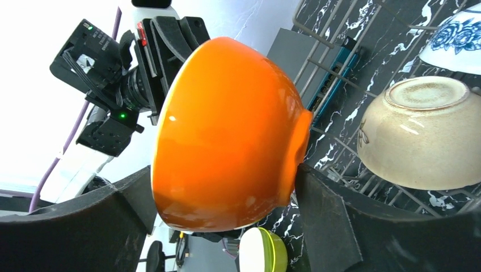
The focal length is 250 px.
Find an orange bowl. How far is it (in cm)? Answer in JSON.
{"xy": [234, 119], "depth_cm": 10.4}
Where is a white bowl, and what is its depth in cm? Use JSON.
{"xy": [420, 136], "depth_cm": 20.0}
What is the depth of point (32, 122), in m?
0.68
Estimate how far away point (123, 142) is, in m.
0.33
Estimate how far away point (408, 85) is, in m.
0.23
